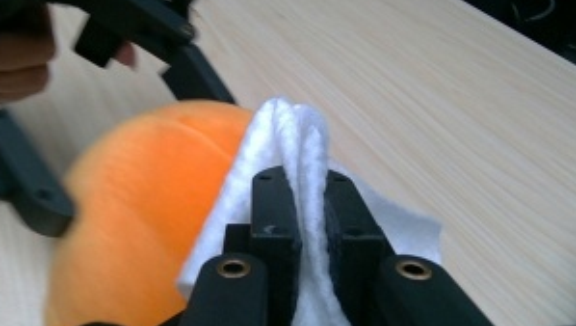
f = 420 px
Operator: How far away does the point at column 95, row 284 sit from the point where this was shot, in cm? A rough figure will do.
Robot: 10 centimetres
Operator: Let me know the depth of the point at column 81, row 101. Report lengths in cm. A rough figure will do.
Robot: 29 centimetres
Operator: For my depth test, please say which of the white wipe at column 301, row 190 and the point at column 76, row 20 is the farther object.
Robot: The point at column 76, row 20
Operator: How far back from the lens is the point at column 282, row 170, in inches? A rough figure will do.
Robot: 4 inches
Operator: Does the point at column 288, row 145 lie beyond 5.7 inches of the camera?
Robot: No
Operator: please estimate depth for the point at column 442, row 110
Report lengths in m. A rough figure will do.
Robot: 0.37 metres
